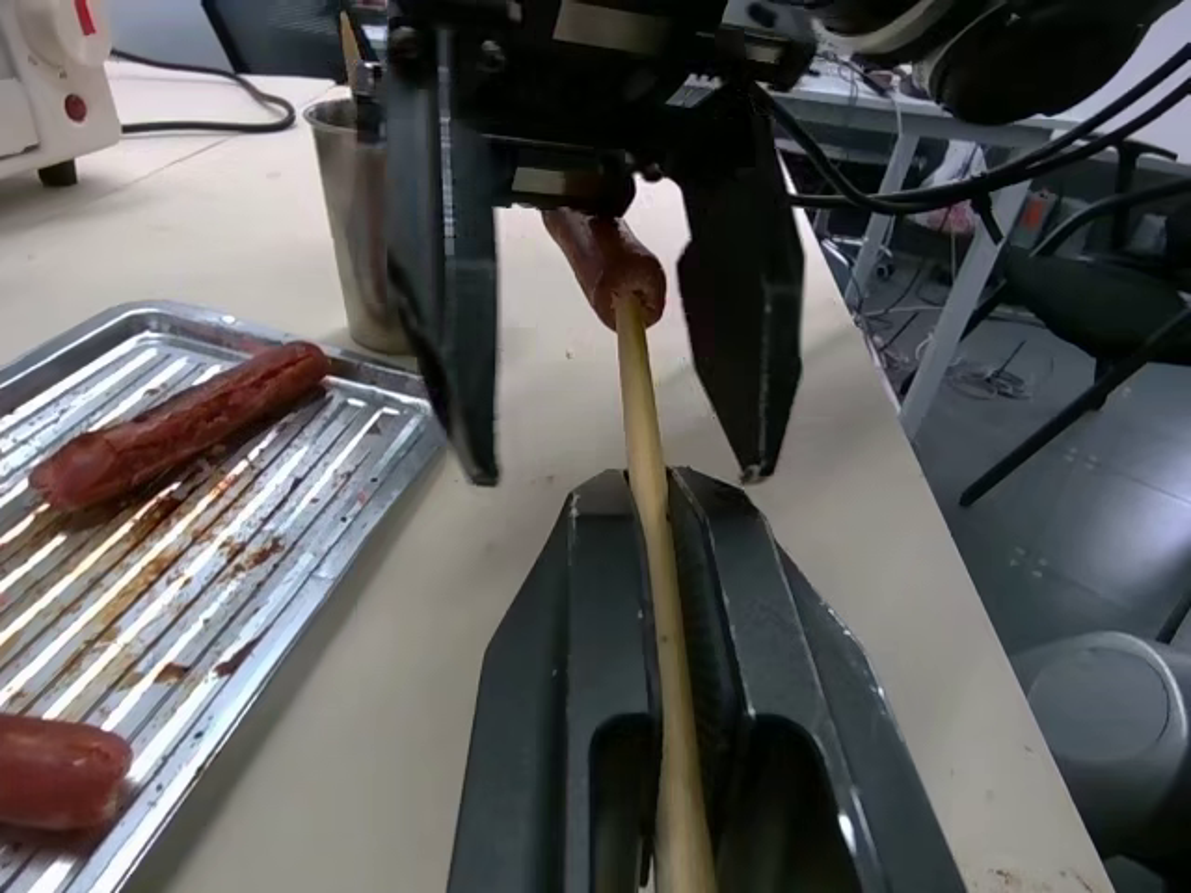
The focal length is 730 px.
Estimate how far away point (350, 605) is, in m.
0.182
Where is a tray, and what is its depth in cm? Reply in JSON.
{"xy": [155, 609], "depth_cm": 17.7}
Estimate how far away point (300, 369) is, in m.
0.253
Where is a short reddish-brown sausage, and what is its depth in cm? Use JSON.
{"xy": [615, 268], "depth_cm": 14.9}
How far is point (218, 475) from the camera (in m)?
0.218
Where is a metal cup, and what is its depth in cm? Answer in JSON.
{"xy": [348, 153], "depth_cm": 25.2}
